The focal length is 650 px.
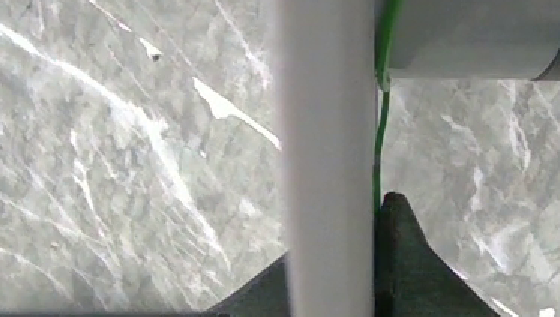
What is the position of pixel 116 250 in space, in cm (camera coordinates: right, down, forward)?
(-7.9, 4.5, 34.8)

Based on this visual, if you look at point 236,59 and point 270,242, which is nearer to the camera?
point 236,59

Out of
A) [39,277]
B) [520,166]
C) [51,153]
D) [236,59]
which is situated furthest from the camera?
[39,277]

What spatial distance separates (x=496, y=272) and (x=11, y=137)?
0.801 ft

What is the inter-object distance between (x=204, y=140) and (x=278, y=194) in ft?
0.132

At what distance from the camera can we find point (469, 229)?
25.3 cm

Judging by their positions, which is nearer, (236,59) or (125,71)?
(236,59)

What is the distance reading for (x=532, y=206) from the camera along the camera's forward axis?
23.7 centimetres

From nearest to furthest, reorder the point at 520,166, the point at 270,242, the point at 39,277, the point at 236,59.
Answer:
the point at 520,166 < the point at 236,59 < the point at 270,242 < the point at 39,277

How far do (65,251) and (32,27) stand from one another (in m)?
0.118

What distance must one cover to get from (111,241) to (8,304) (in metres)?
0.097

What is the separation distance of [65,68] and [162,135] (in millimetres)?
55

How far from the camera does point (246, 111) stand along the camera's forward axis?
0.280 meters

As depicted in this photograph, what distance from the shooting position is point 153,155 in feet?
1.024

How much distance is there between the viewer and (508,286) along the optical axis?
25.5 centimetres

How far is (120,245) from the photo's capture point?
345 millimetres

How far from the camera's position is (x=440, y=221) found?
0.258 metres

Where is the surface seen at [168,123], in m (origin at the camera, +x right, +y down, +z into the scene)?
(-0.047, -0.016, 0.302)

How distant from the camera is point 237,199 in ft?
0.984

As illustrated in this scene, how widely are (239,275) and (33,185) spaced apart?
4.65 inches

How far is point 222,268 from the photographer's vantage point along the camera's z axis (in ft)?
1.050

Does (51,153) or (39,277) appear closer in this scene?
(51,153)

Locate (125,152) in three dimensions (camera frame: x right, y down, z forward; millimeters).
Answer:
(-69, -3, 320)
